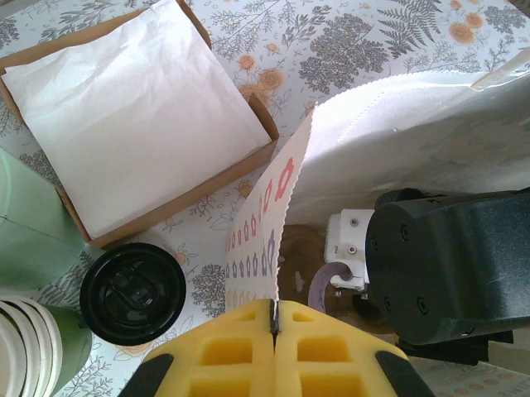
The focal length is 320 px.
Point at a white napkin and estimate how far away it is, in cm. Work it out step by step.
Position in the image: (135, 113)
Endpoints: (48, 157), (217, 62)
Apparent size = √((217 - 48)² + (157 - 62)²) = 194 px
True size ≈ 19.4 cm
Depth = focal length × true size / apparent size = 320 × 19.4 / 194 = 32.0 cm
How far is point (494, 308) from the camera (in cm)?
9.3
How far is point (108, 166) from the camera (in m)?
0.309
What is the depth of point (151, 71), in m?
0.345
